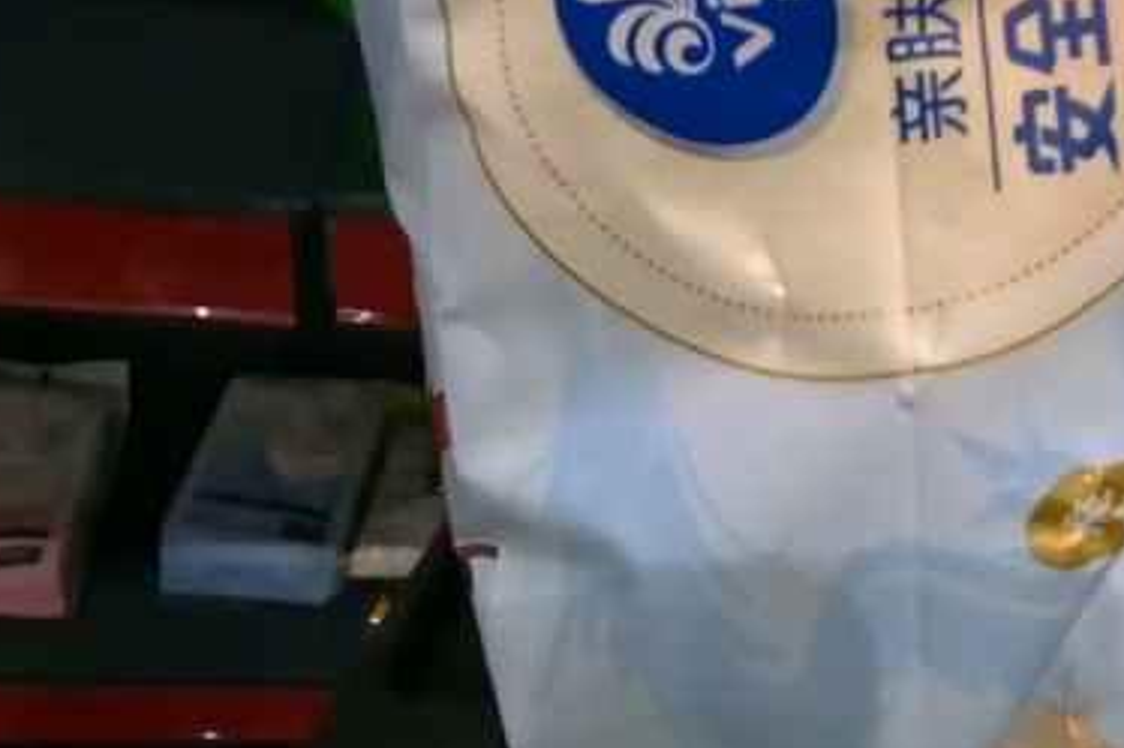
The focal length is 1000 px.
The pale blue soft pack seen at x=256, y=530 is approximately 12 cm in width.
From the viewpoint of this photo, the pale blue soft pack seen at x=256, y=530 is 68 cm away.
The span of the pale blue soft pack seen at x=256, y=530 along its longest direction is 17 cm.
